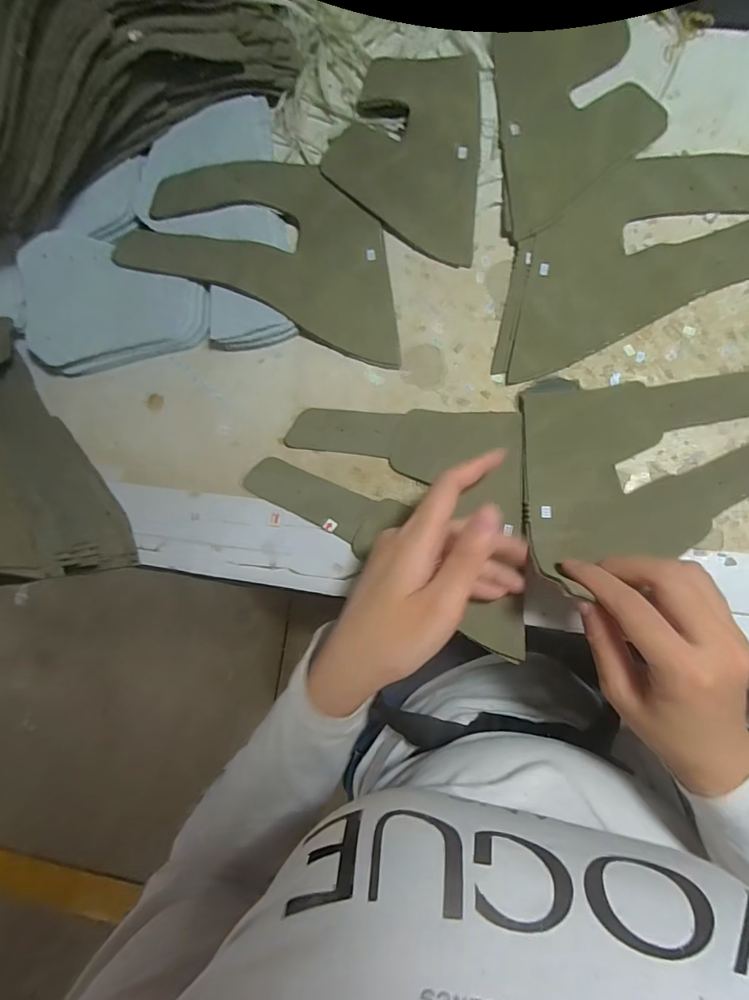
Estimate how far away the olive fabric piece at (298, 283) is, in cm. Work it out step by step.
Edges: (117, 245), (401, 361)
Real span ≈ 21.3 cm
Apparent span = √((401 − 117)² + (361 − 245)²) = 307 px
Focal length ≈ 470 px
Distance from the camera = focal length × real span ÷ apparent span = 470 × 21.3 ÷ 307 = 32.6 cm
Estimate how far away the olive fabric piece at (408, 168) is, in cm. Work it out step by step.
Edges: (454, 56), (454, 267)
Real span ≈ 14.8 cm
Apparent span = 267 − 56 = 211 px
Distance from the camera = focal length × real span ÷ apparent span = 470 × 14.8 ÷ 211 = 33.0 cm
